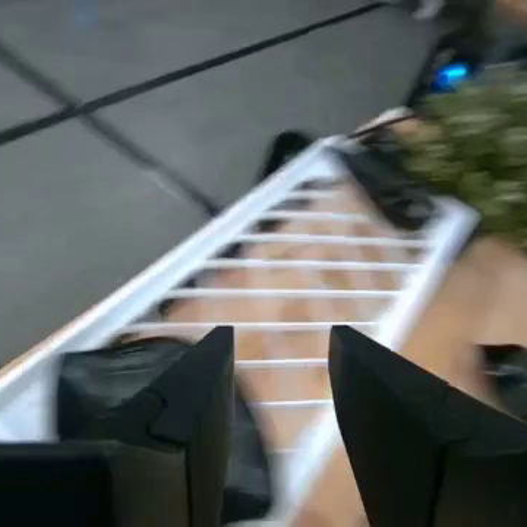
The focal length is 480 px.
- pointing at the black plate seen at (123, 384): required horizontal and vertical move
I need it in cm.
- 6.5 cm to the left and 6.9 cm down.
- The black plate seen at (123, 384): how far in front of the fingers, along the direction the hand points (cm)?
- Approx. 9.0 cm.
